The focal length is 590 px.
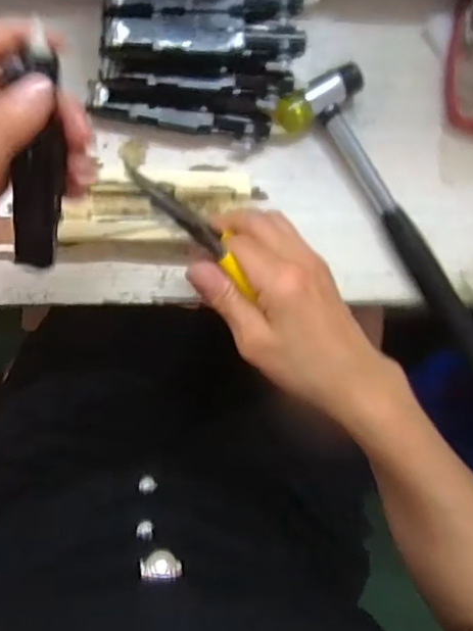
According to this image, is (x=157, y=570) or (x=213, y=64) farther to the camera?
(x=213, y=64)

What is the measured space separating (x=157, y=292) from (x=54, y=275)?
0.222ft

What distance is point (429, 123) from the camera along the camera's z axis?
0.429 meters

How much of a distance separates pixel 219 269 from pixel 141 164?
12.3 cm

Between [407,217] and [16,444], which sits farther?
[16,444]

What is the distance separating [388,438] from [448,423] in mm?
468

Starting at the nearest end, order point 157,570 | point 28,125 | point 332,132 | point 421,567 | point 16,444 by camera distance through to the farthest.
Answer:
point 28,125 < point 157,570 < point 421,567 < point 332,132 < point 16,444

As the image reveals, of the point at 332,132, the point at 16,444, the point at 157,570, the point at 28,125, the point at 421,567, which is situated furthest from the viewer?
the point at 16,444

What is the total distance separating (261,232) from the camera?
12.43 inches

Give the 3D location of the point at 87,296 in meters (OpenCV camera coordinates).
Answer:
(-0.098, -0.013, 0.382)

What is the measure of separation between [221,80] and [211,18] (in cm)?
3.6

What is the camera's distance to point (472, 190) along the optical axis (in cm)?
42.4

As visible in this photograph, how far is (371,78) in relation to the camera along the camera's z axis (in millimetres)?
421

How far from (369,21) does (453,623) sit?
1.322ft

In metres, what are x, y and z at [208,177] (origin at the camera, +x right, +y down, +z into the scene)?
(-0.018, -0.090, 0.376)

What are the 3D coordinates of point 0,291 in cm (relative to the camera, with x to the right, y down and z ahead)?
(-15.1, -1.6, 37.2)

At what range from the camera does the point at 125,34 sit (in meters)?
0.338

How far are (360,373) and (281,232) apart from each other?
0.087 metres

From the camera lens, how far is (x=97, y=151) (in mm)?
384

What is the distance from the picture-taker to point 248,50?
1.138ft

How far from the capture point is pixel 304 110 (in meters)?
0.388

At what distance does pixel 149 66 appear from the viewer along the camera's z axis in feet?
1.178

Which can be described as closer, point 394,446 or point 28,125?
point 28,125
